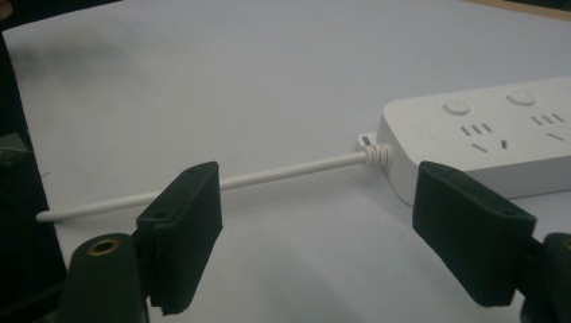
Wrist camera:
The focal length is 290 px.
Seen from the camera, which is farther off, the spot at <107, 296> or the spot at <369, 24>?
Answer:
the spot at <369, 24>
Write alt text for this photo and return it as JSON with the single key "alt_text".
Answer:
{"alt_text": "Two dark gripper fingers in front of a white power strip and its cord on a pale surface."}
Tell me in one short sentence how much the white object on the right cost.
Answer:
I can't tell its price from the photo.
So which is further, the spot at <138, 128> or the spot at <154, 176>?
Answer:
the spot at <138, 128>
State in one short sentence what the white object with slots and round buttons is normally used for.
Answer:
It is normally used to supply electricity to several plugged-in devices at once.
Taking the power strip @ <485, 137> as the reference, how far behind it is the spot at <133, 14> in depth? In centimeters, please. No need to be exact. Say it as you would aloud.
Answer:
thirty centimetres
